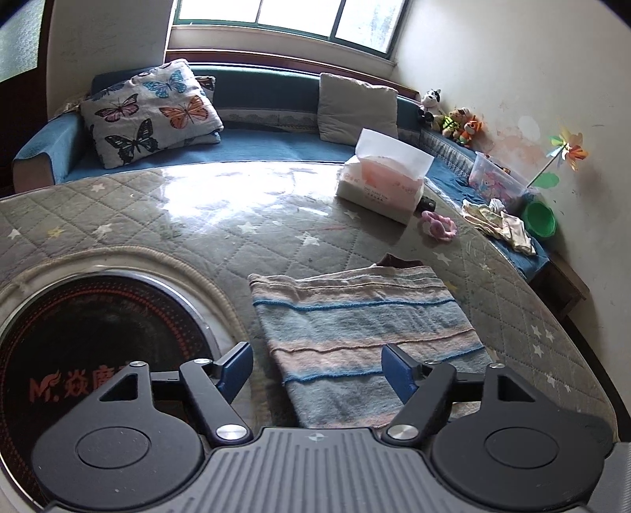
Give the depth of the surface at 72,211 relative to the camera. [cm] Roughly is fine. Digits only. 28
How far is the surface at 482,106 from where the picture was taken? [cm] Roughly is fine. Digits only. 164
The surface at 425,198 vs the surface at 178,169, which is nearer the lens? surface at 178,169
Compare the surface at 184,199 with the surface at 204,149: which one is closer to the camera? surface at 184,199
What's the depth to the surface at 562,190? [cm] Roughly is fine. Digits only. 127
